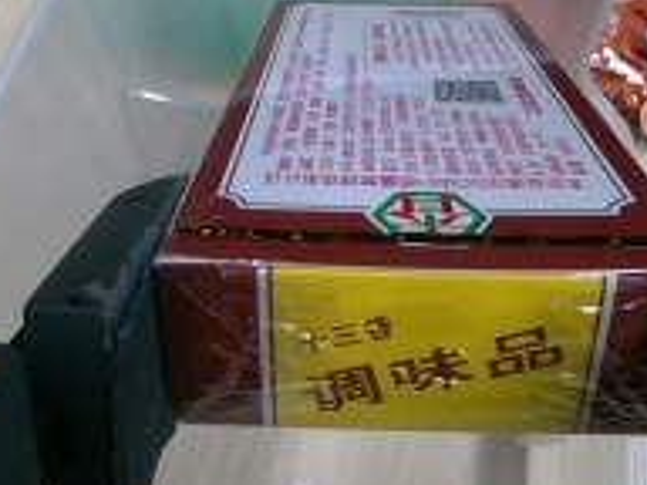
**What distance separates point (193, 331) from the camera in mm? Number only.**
80

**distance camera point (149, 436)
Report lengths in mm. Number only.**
80

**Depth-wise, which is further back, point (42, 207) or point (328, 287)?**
point (42, 207)

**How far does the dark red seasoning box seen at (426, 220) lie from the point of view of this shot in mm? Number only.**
81

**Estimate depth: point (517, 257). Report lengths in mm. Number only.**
76

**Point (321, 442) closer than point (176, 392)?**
No.

